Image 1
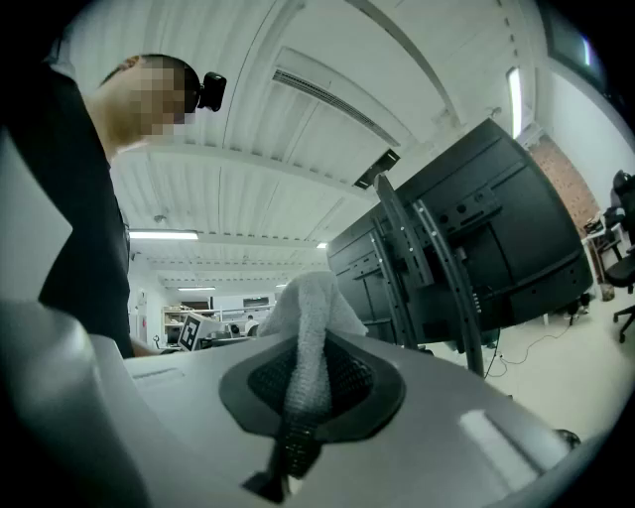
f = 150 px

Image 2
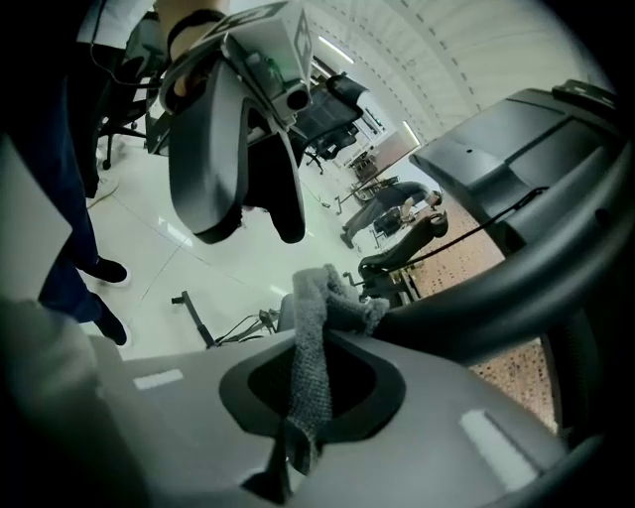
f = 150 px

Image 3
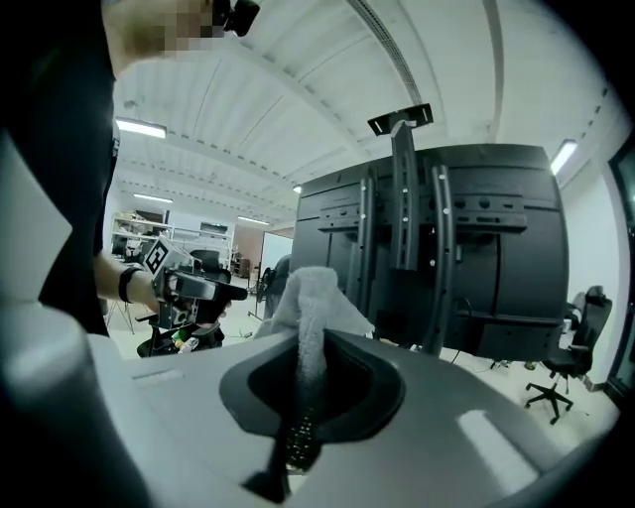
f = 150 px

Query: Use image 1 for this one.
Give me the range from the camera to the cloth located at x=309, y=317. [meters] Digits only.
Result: 0.09
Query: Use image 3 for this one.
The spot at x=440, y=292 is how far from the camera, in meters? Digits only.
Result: 0.28
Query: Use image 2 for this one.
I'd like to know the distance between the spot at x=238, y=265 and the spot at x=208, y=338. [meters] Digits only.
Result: 0.48
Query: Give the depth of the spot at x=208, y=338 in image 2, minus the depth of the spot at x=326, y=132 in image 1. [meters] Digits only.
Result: -0.88
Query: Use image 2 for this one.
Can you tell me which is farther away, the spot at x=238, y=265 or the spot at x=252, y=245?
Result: spot at x=252, y=245
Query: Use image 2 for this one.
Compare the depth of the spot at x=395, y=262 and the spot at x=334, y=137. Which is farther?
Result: spot at x=334, y=137
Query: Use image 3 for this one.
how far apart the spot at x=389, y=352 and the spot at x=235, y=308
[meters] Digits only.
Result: 3.78
